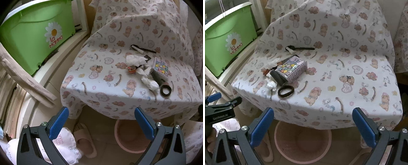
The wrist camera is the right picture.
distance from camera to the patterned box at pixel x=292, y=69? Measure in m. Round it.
0.23 meters

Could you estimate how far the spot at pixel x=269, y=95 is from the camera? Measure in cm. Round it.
23 centimeters

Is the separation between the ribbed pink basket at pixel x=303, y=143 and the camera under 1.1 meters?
yes

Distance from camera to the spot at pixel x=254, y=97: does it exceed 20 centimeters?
yes

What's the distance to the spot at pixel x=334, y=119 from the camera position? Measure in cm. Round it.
20 centimeters

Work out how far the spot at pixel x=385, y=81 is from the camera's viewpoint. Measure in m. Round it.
0.18 meters

